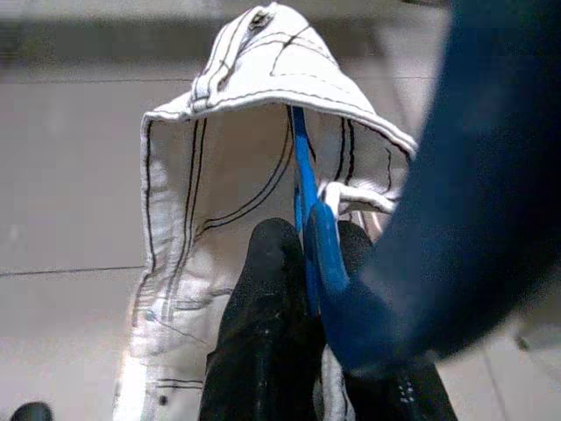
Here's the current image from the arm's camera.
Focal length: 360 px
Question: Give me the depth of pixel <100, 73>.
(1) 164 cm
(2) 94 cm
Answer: 2

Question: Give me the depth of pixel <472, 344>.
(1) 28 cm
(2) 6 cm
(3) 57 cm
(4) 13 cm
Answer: 2

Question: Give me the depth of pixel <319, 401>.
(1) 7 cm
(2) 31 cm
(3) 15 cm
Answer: 1

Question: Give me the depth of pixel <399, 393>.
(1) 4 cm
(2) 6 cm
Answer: 2

